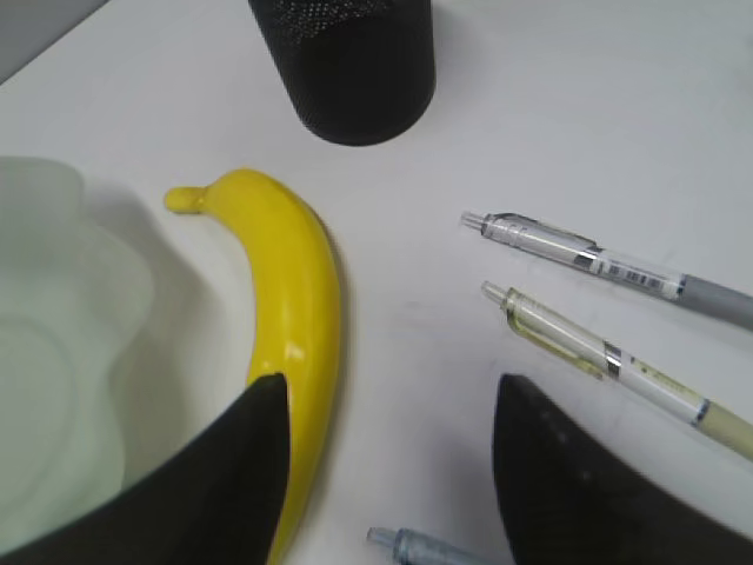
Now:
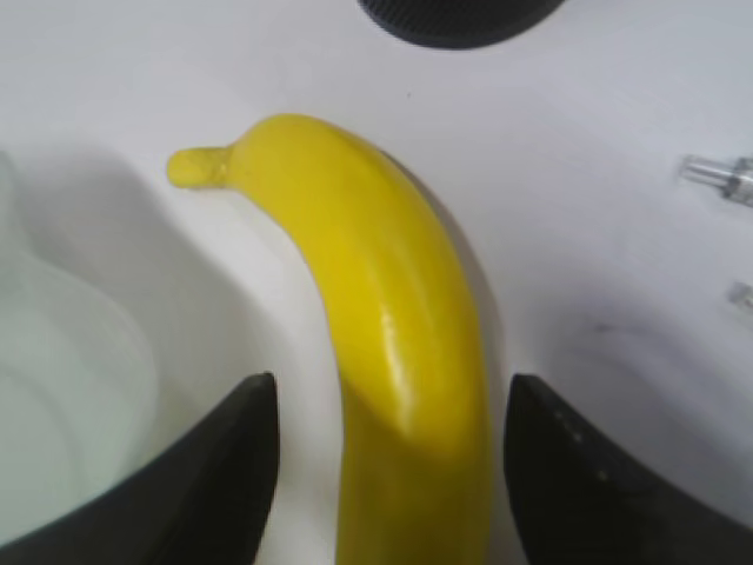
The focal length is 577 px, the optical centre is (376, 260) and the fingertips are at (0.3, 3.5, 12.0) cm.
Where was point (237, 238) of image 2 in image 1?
[204, 245]
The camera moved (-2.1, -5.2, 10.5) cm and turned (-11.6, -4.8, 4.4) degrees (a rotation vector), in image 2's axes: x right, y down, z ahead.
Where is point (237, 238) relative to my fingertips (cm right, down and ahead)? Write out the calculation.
In image 1: (204, 245)
Lens distortion: small
With the camera's turn undone = (204, 245) rotated by (11.6, 4.8, -4.4) degrees = (247, 139)
Disparity in y = 139 - 238 = -99 px
Pixels from centre = 139 - 260 = -121 px
Depth = (focal length * move down - pixels from centre * move ahead) / disparity = (577 * (-5.2) - (-121) * 10.5) / (-99) = (-3000.4 - (-1270.5)) / (-99) = -1729.9 / (-99) = 17.5 cm
Right of the camera = (x - centre x) * depth / focal length = (237 - 376) * 17.5 / 577 = -4.2 cm
Down from the camera = (y - centre y) * depth / focal length = (238 - 260) * 17.5 / 577 = -0.7 cm
From the fingertips = (right, down, depth) - fingertips = (-4.2, -0.7, 17.5) - (0.3, 3.5, 12.0) = (-4.5, -4.2, 5.5) cm
If I closed now, would that point be between the fingertips? no
